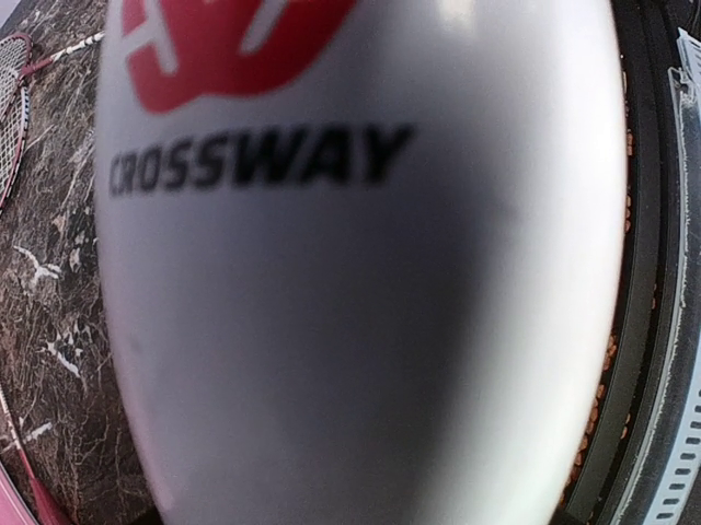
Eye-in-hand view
<question>Do you think the surface at (61,317) or the surface at (640,374) is closer to the camera? Answer in a sentence.</question>
<answer>The surface at (640,374) is the nearer one.</answer>
<question>What distance is the surface at (582,485) from the camera at? Tell me briefly.</question>
<answer>Close to 163 mm.</answer>
<question>How far is the surface at (29,382) from me, looking through this camera? Answer in a sentence.</question>
<answer>It's roughly 205 mm from the lens.</answer>
<question>What distance separates the surface at (90,95) from the camera? Tell me briefly.</question>
<answer>Maybe 239 mm.</answer>
<question>Tell me how far into the scene the surface at (90,422) sits, measured from the camera. Tell me briefly.</question>
<answer>Maybe 196 mm.</answer>
<question>In this picture, how far from the camera is the surface at (630,212)? Tell me briefly.</question>
<answer>About 185 mm from the camera.</answer>
